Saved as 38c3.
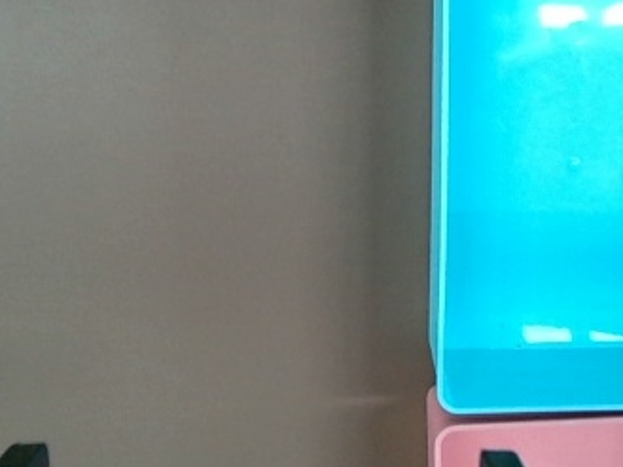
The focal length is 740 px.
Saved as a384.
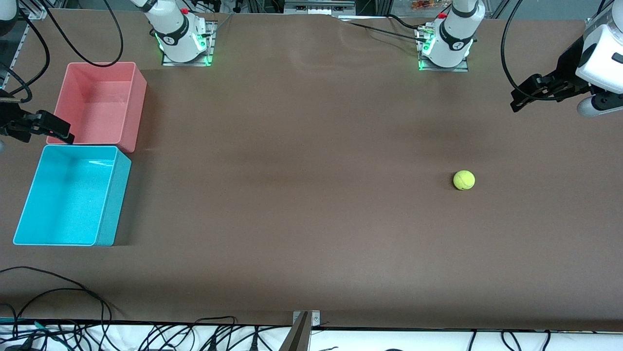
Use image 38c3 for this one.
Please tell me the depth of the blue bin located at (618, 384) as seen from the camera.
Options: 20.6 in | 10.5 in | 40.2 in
20.6 in
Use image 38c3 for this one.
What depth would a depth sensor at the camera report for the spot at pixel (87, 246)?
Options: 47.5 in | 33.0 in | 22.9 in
22.9 in
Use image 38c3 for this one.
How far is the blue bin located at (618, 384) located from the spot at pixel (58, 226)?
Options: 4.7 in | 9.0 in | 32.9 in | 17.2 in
17.2 in
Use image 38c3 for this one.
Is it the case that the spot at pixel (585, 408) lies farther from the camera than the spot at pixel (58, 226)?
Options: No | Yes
No
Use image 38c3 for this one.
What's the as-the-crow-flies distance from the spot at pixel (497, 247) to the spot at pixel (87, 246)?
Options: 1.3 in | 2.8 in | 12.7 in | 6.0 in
12.7 in
